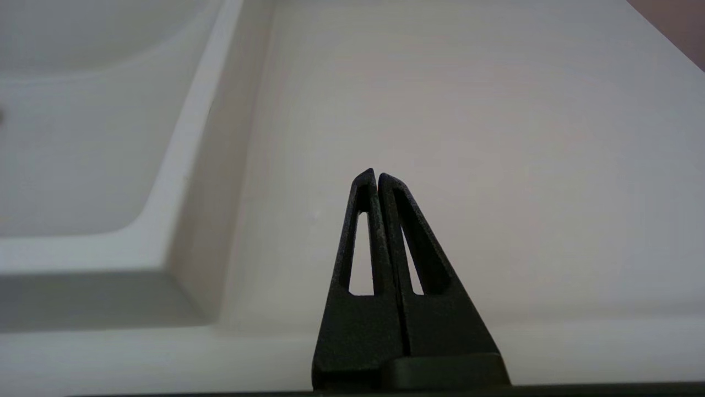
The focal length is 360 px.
The scene depth at the surface at (594, 84) is 12.2 inches.
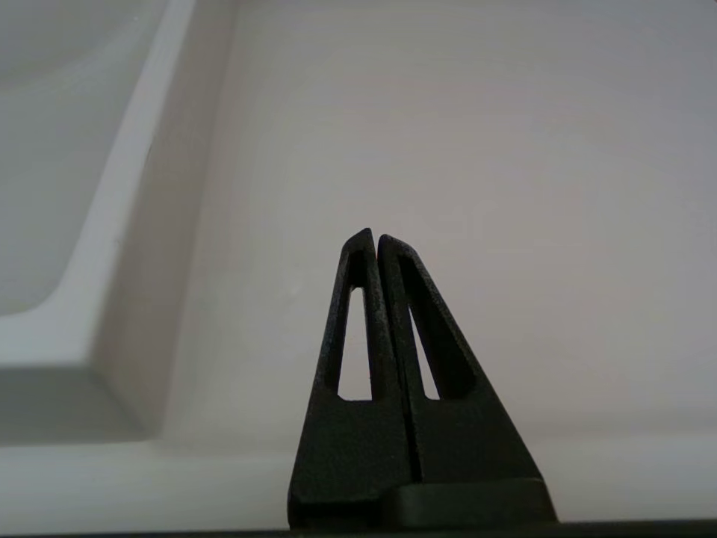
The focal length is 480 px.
The scene depth at the surface at (576, 332) is 8.8 inches.
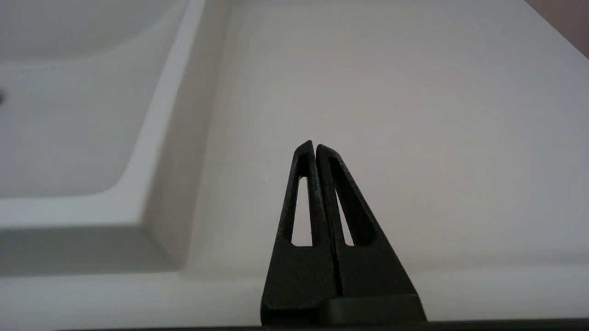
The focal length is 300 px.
The scene depth at the counter at (391, 92) is 11.5 inches.
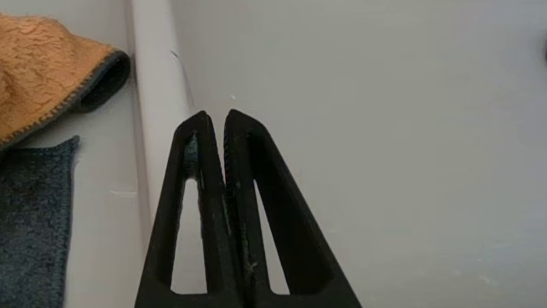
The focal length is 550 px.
The scene depth at the surface at (377, 253) is 10.1 inches.
